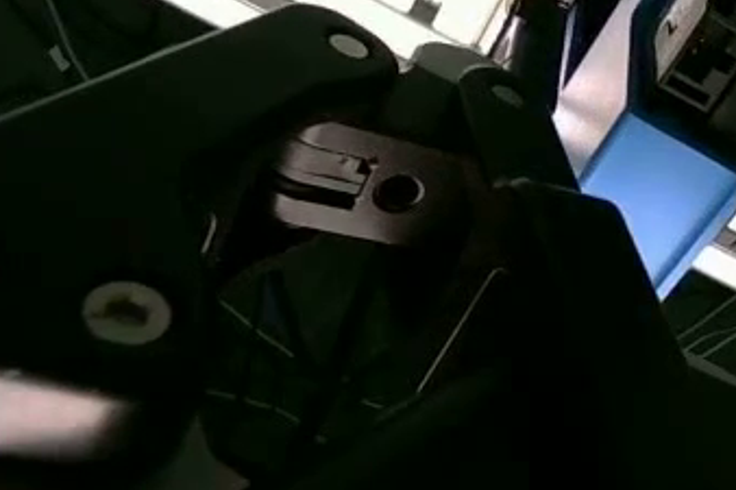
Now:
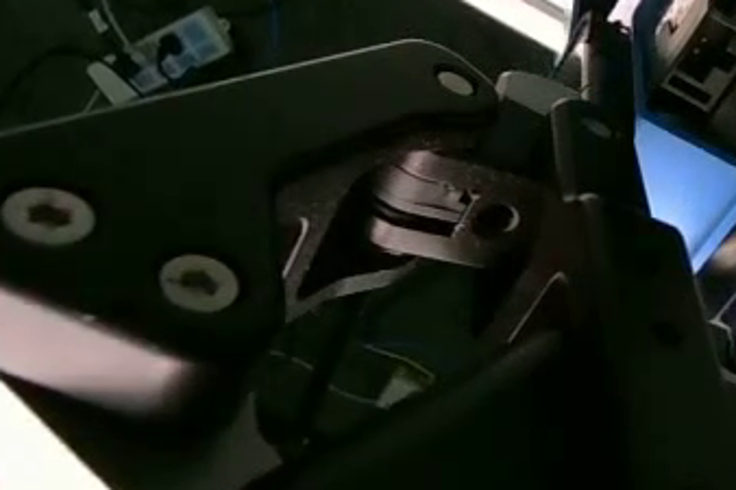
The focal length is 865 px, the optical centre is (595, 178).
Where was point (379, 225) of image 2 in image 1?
moved
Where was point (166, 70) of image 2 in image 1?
hidden
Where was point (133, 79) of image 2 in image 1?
hidden
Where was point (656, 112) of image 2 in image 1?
moved
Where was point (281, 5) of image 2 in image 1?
hidden
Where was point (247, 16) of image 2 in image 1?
hidden
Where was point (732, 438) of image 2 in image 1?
on the gripper
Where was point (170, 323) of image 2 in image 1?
on the gripper
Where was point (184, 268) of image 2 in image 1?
on the gripper
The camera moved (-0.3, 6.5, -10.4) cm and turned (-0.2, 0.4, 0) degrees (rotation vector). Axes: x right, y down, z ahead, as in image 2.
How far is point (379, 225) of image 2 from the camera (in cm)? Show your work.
Same point in image 1: it moved, so can't triangulate
Depth by eye ≈ 10.5 cm
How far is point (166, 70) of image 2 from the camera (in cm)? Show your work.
Same point in image 1: hidden, so can't triangulate
Depth by eye ≈ 129.1 cm
